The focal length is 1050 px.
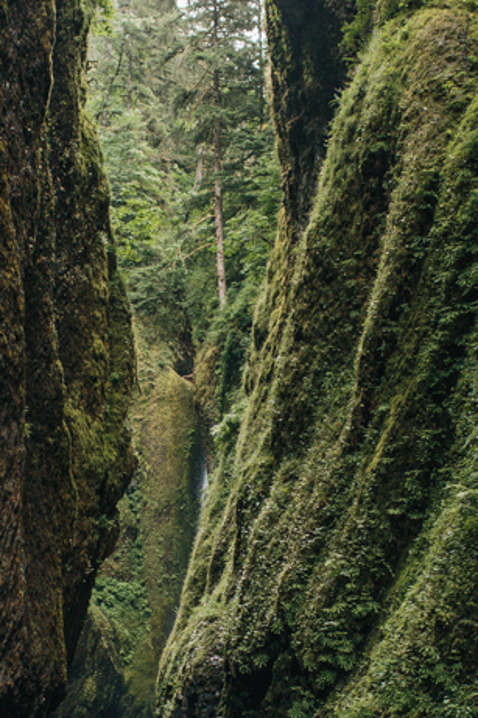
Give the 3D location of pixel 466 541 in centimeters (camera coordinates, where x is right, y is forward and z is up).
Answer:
(255, 1180, -206)

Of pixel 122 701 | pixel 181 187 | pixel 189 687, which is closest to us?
pixel 189 687

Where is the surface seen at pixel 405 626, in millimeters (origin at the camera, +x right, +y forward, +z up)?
(1967, 12257, -3165)

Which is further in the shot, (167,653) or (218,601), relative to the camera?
(167,653)

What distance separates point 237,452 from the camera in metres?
23.0

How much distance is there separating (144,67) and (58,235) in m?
28.8

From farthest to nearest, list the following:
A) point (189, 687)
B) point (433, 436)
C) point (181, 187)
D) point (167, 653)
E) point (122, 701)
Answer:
point (181, 187)
point (122, 701)
point (167, 653)
point (189, 687)
point (433, 436)

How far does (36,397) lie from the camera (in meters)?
18.2

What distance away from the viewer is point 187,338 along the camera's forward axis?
4111cm

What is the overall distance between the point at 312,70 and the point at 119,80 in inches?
936

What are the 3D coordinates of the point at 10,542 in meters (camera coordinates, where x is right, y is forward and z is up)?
(-3.33, 14.96, -2.67)

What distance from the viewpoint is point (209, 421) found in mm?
37230

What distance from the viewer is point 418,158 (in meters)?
16.4

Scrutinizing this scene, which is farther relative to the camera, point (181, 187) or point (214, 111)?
point (181, 187)

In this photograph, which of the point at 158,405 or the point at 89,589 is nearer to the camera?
the point at 89,589

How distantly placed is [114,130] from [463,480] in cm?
3026

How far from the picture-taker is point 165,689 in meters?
22.8

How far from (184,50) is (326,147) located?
20.0m

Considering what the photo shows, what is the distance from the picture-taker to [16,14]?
15.6 m

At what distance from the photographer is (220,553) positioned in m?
21.6

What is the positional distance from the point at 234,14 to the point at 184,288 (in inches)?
396

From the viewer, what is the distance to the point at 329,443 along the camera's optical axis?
17069 mm

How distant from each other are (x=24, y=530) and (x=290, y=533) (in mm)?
4360
